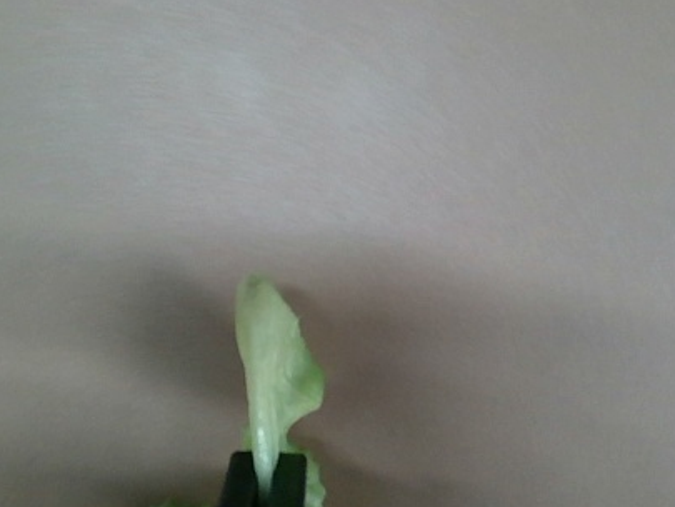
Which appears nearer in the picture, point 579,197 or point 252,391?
point 252,391

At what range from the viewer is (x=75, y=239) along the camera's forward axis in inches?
6.78

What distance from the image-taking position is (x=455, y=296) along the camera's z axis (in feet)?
0.578

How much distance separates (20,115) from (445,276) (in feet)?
0.401

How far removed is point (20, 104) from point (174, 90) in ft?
0.136

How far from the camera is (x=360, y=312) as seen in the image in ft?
0.576

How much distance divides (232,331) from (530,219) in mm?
86

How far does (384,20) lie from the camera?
0.172m

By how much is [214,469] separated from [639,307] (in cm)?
12.5

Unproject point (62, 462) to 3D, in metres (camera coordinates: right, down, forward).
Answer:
(-0.076, 0.058, 0.175)

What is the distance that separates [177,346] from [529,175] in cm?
10.6

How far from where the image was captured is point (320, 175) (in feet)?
0.569

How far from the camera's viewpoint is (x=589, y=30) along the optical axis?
17.4cm

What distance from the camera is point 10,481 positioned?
175 mm

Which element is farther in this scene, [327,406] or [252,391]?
[327,406]

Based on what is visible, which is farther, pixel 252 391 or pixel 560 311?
pixel 560 311

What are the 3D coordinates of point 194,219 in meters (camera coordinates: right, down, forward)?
(-0.039, -0.009, 0.173)

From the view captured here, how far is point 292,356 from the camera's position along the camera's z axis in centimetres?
16.2

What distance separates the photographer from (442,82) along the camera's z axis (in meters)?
0.173

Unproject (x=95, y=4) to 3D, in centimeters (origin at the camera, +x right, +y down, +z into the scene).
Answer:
(-6.4, -6.6, 16.9)
